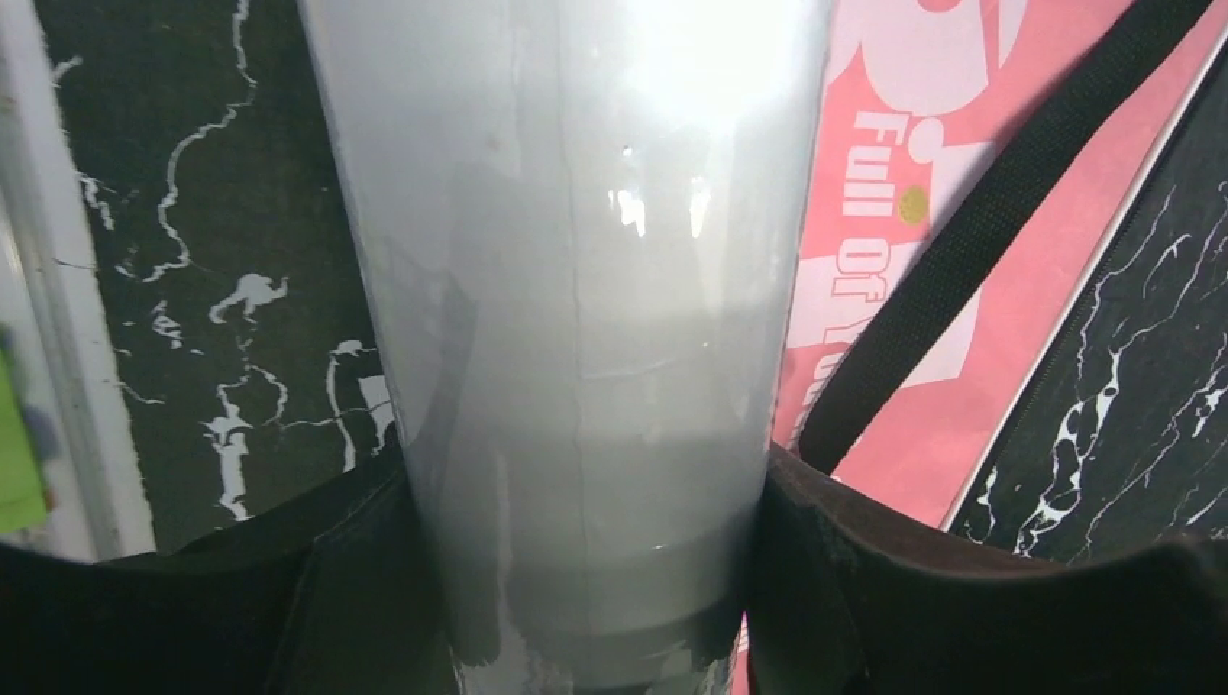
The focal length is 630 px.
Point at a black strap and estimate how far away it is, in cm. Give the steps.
Position in the image: (1127, 54)
Edges: (967, 198), (1014, 236)
Apparent size = sqrt((1014 - 967)**2 + (236 - 198)**2) = 60 px
True size ~ 1.9 cm
Distance from the camera = focal length * true size / apparent size = 630 * 1.9 / 60 = 19.9 cm
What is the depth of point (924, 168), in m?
0.188
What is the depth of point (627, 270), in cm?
6.4
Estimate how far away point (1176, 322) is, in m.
0.266
